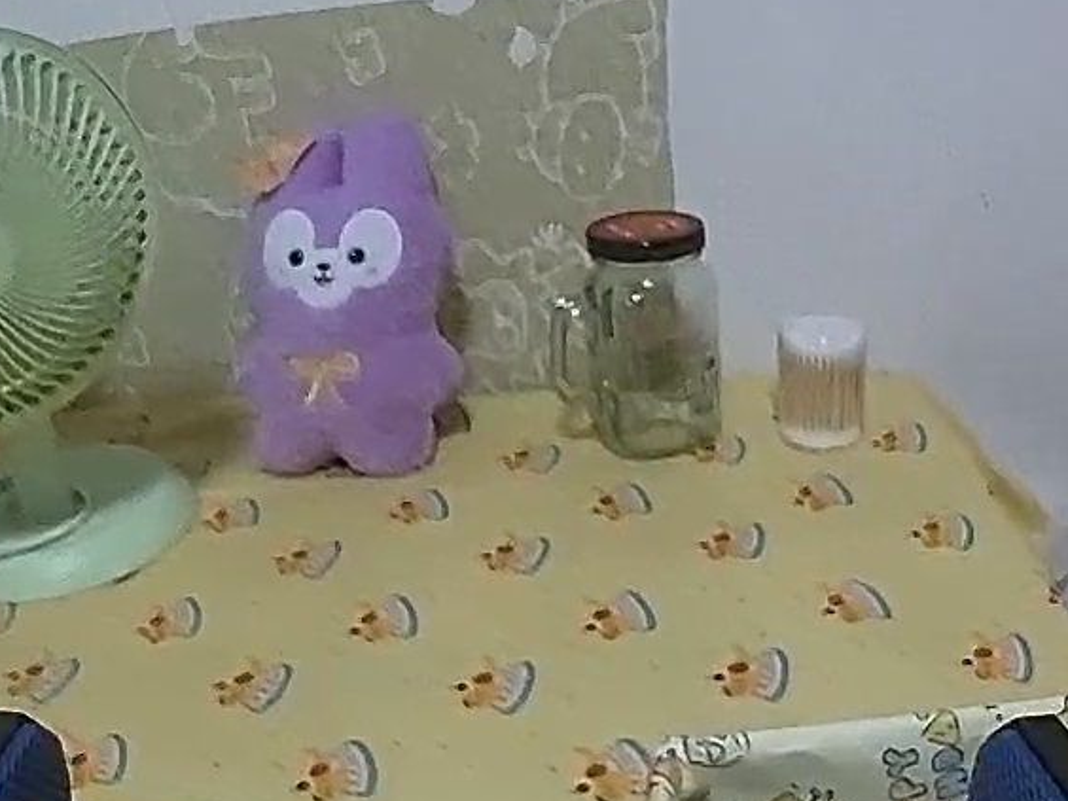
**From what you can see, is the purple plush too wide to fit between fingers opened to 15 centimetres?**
No

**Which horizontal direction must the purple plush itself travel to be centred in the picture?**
Right

